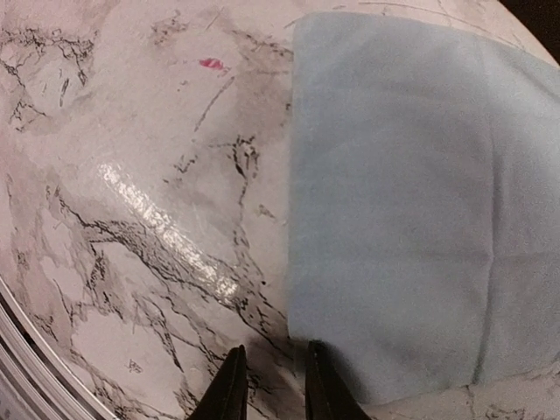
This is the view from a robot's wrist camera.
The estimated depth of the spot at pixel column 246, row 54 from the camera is 3.7 inches.
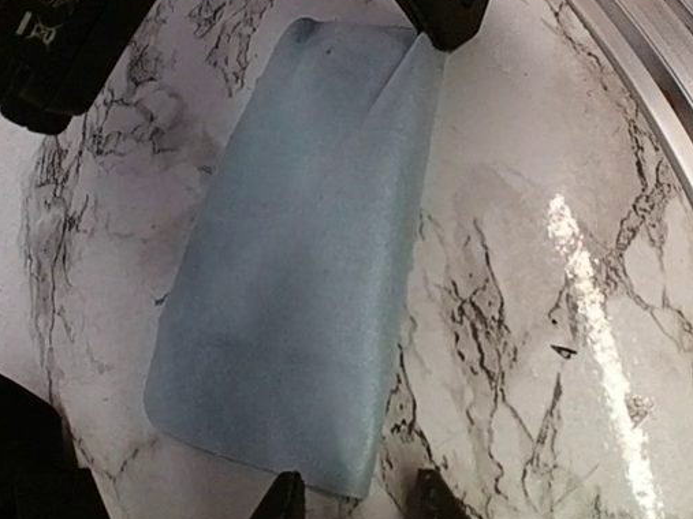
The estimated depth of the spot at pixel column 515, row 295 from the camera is 4.1 inches.
